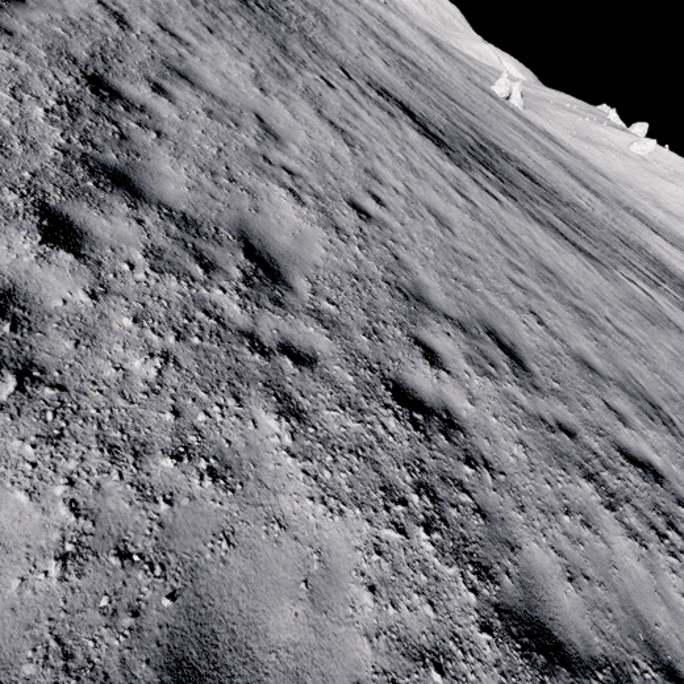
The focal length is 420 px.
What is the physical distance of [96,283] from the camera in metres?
3.49

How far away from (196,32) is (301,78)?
315 centimetres

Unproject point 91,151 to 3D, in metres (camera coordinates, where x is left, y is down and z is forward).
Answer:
(2.74, -2.10, 4.55)

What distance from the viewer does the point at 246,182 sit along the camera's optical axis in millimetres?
5925

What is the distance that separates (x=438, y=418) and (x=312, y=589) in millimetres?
2307

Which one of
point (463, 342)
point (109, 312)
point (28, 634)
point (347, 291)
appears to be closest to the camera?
point (28, 634)

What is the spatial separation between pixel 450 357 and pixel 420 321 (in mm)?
641

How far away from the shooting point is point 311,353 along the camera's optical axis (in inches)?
168

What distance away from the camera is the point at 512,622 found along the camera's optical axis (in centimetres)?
343

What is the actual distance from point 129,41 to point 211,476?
25.8 ft

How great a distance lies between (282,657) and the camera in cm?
252

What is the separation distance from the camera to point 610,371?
8.39m

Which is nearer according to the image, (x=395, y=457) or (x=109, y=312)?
(x=109, y=312)

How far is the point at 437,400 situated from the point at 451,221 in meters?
6.21

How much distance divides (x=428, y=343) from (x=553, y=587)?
9.28 feet

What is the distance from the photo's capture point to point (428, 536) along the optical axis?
3557mm

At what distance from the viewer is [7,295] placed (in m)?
3.03

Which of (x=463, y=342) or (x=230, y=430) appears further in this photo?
(x=463, y=342)

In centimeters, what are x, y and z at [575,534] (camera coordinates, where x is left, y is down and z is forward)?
(-246, 200, 452)

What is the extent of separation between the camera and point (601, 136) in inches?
2766

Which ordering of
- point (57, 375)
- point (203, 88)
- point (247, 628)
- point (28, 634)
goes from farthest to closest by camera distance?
1. point (203, 88)
2. point (57, 375)
3. point (247, 628)
4. point (28, 634)

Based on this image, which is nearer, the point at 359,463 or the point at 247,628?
the point at 247,628

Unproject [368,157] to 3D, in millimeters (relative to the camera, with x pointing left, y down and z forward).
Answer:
(-653, -4451, 9768)
